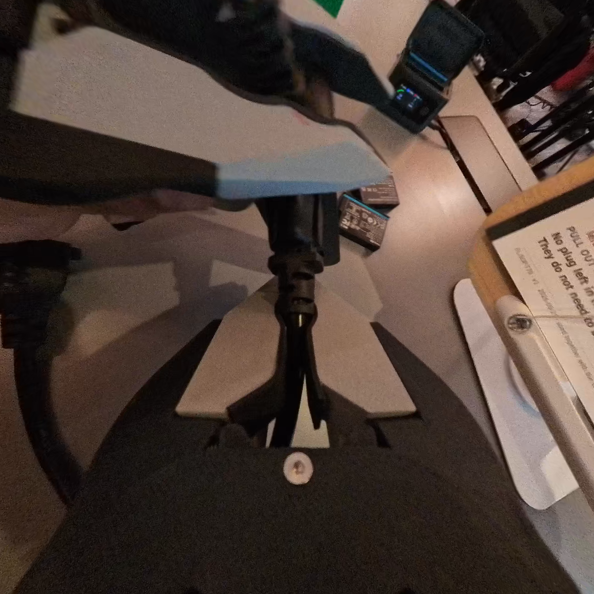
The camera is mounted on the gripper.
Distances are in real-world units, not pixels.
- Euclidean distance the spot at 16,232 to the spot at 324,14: 0.136 m
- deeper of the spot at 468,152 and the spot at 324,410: The spot at 468,152
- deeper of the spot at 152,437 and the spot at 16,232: The spot at 16,232
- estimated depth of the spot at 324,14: 0.078 m
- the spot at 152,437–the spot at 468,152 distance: 0.493 m
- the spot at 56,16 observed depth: 0.065 m
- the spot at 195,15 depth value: 0.071 m
